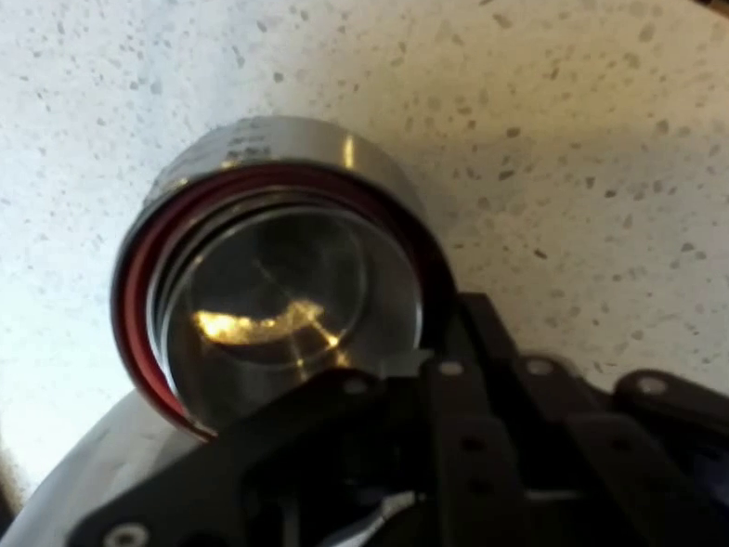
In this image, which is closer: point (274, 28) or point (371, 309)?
point (371, 309)

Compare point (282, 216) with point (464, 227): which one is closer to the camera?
point (282, 216)

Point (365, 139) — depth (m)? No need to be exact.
0.19

